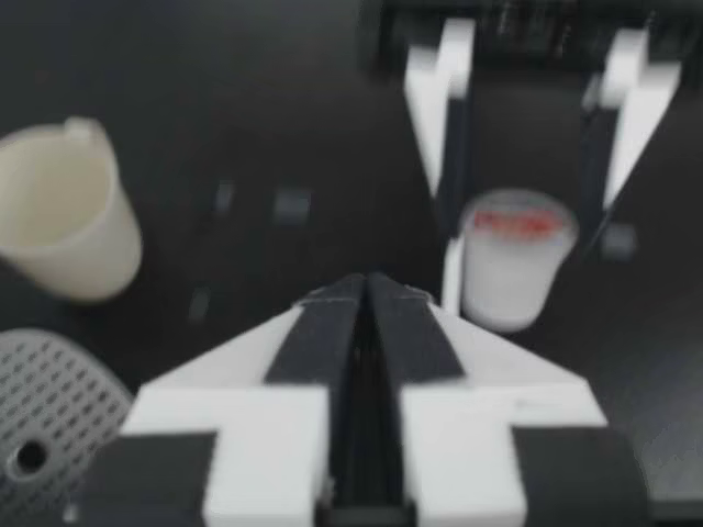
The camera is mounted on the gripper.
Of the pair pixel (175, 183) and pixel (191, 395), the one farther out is pixel (175, 183).
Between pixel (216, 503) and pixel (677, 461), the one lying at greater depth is pixel (677, 461).
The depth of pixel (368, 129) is 42.6 centimetres.
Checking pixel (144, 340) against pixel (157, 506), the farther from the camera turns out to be pixel (144, 340).
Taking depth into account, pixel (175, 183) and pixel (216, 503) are 37.8 centimetres apart.
